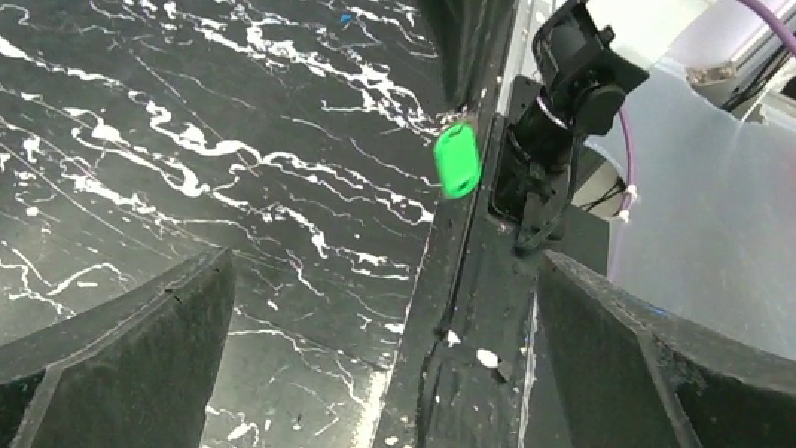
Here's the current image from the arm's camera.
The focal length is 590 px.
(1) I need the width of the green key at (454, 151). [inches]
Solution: The real-world width of the green key at (454, 151) is close to 0.8 inches.
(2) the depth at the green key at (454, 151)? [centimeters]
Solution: From the lens, the green key at (454, 151) is about 26.2 centimeters away.
